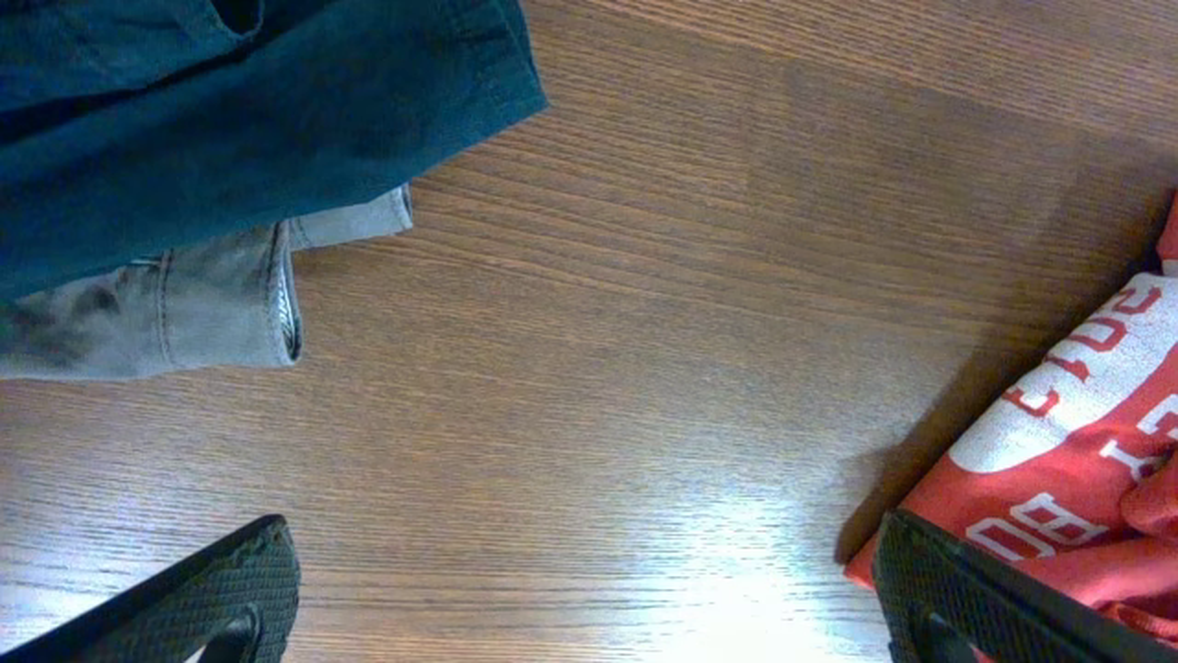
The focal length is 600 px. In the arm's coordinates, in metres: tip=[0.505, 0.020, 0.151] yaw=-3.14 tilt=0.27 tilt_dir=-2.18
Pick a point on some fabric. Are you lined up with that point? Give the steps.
Fabric: pixel (194, 310)
Where the gripper would land: (528, 325)
Offset right in the image ~ -0.104 m
Offset up in the image ~ 0.018 m
Image right, in the arm's axes = (cos(yaw), sin(yaw)) = (cos(-3.14), sin(-3.14)) = (-1.000, -0.002)
Image up, in the arm's axes = (-sin(yaw), cos(yaw)) = (0.002, -1.000)
Move = offset right * image right + offset up * image up = -0.104 * (-1.000, -0.002) + 0.018 * (0.002, -1.000) = (0.104, -0.018) m
Target = tip + move = (0.505, 0.020) + (0.104, -0.018) = (0.609, 0.002) m
Length of the move = sqrt(0.104**2 + (-0.018)**2) = 0.106 m
Lined up (within 0.02 m)? 0.106 >= 0.02, so no
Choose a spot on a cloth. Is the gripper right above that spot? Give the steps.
Cloth: pixel (365, 85)
Where the gripper would land: (528, 325)
Offset right in the image ~ -0.045 m
Offset up in the image ~ 0.081 m
Image right, in the arm's axes = (cos(yaw), sin(yaw)) = (cos(-3.14), sin(-3.14)) = (-1.000, -0.002)
Image up, in the arm's axes = (-sin(yaw), cos(yaw)) = (0.002, -1.000)
Move = offset right * image right + offset up * image up = -0.045 * (-1.000, -0.002) + 0.081 * (0.002, -1.000) = (0.045, -0.081) m
Target = tip + move = (0.505, 0.020) + (0.045, -0.081) = (0.550, -0.061) m
Length of the move = sqrt(0.045**2 + (-0.081)**2) = 0.093 m
Lined up (within 0.02 m)? 0.093 >= 0.02, so no
